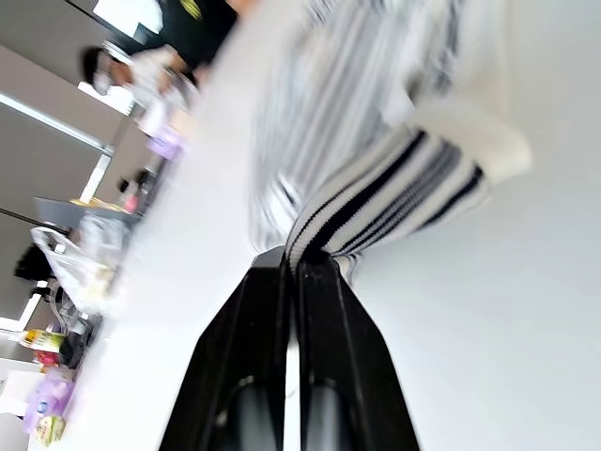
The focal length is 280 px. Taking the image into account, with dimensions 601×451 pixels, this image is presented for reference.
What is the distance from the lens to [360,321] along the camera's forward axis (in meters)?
0.06

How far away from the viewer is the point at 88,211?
807 mm

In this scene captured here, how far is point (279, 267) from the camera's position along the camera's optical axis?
75 millimetres

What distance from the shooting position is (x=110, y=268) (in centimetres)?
81.7

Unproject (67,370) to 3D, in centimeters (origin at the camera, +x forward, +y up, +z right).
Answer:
(69.6, -32.1, -57.4)

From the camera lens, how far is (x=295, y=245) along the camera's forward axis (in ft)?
0.26

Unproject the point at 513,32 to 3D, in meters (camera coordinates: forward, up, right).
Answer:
(0.133, 0.098, 0.100)

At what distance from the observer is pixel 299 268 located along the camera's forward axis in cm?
7.6

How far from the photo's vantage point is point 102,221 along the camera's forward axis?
83.7cm

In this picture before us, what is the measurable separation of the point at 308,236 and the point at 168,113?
88.9 cm

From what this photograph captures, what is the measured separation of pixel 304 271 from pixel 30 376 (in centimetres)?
90.2

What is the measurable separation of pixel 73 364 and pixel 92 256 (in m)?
0.28

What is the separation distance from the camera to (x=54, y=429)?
552 mm

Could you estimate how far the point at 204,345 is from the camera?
0.198 feet

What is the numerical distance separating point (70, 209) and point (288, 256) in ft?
3.10

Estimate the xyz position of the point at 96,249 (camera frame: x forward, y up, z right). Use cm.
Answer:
(81.0, -2.6, -58.1)

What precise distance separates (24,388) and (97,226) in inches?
16.68

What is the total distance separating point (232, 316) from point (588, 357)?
0.11 meters
